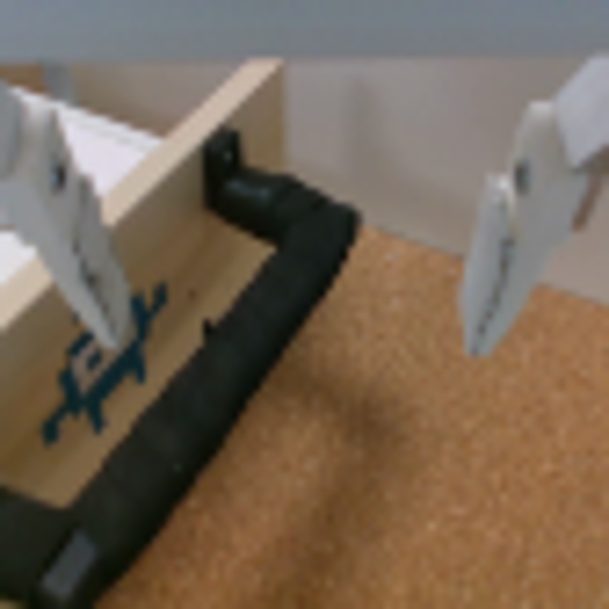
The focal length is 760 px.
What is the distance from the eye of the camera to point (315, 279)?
329 mm

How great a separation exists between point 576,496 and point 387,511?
109 millimetres

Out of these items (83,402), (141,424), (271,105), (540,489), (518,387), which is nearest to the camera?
(141,424)

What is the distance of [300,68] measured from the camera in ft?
1.759

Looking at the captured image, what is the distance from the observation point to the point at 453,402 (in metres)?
0.480

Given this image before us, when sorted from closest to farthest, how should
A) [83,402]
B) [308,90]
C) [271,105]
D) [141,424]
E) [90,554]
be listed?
1. [90,554]
2. [141,424]
3. [83,402]
4. [271,105]
5. [308,90]

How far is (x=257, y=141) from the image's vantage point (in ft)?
1.345

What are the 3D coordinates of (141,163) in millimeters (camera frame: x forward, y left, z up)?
(344, 77, 64)

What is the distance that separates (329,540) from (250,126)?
0.227m

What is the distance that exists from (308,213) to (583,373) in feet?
0.801

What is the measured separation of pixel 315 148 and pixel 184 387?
32.8 cm

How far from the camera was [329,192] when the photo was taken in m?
0.590

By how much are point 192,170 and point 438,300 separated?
0.237m

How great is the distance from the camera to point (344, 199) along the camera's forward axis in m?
0.588

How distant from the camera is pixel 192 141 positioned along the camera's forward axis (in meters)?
0.357

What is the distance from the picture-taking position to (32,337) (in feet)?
0.972

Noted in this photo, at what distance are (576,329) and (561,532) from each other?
15.0 cm

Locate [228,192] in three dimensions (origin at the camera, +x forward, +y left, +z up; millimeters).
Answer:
(368, 40, 55)

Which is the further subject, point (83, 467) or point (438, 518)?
point (438, 518)

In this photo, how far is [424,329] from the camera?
1.703 feet

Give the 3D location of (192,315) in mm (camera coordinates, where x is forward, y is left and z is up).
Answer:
(407, 64, -5)

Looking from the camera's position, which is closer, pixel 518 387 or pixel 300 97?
pixel 518 387

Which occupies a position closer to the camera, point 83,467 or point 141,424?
point 141,424
